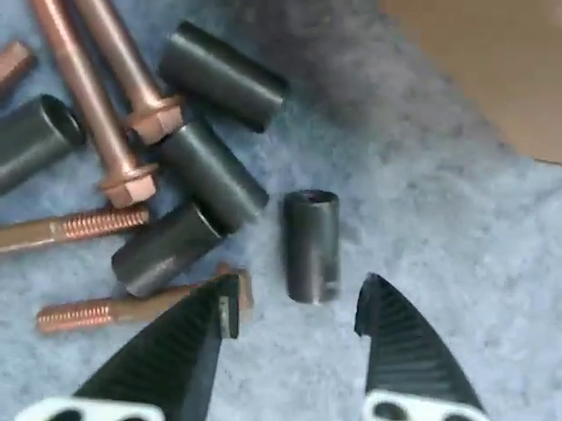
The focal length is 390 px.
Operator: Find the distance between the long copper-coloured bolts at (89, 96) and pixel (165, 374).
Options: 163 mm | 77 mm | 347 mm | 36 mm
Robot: 77 mm
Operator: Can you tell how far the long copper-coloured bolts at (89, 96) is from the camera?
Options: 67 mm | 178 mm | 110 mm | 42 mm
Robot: 110 mm
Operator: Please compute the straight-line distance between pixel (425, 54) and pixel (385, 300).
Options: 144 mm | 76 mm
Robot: 76 mm
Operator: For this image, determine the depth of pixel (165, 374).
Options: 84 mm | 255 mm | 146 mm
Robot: 84 mm
